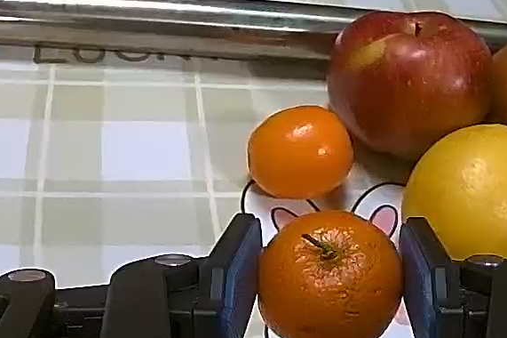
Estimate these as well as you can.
Query: Viewing this photo upside down, on which side of the tangerine at 330,273 does the red apple appear: left or right? Return JSON.
Result: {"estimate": "left"}
Query: To push the red apple away from the tangerine at 330,273, which side of the red apple does my hand go on, left or right, from the camera's view? Return JSON.
Result: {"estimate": "left"}
Query: Trimming the image from the top edge downward, which of the tangerine at 330,273 or the red apple stays visible longer? Return JSON.
Result: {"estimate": "the tangerine"}
Query: If depth keying removed only the more distant of the red apple and the tangerine at 330,273, would the tangerine at 330,273 stay in the picture? Return JSON.
Result: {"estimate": "yes"}
Query: Starting at the camera, which would the arm touch after the shorter straight move, the tangerine at 330,273 or the red apple? Return JSON.
Result: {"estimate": "the tangerine"}
